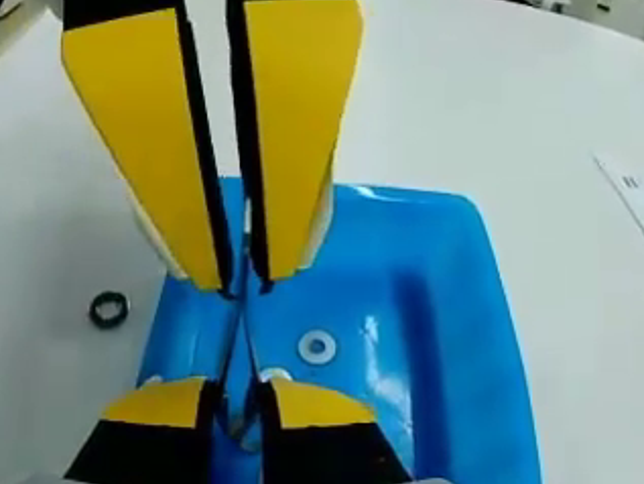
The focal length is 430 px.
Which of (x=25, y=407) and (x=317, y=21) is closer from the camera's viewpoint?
(x=317, y=21)

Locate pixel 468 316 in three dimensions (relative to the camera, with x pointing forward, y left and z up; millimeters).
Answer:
(167, -60, -31)

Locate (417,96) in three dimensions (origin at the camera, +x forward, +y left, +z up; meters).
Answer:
(0.345, -0.084, 0.120)

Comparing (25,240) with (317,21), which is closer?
(317,21)

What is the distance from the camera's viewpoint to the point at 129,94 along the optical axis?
0.059m

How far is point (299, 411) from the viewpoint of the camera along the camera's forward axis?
9.4 centimetres

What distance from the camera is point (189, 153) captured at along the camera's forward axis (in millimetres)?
62

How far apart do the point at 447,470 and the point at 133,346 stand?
142 mm

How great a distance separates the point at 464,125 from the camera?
0.326 m

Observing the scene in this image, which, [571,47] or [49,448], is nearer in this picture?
[49,448]

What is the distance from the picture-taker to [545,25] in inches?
22.86

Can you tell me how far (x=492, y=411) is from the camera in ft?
0.445

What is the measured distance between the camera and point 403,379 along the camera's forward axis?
0.178 meters

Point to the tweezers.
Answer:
[242, 299]

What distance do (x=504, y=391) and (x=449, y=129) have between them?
234mm

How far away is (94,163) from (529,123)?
354mm

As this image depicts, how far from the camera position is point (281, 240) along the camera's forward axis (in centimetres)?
6.8

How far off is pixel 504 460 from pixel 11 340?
208 millimetres
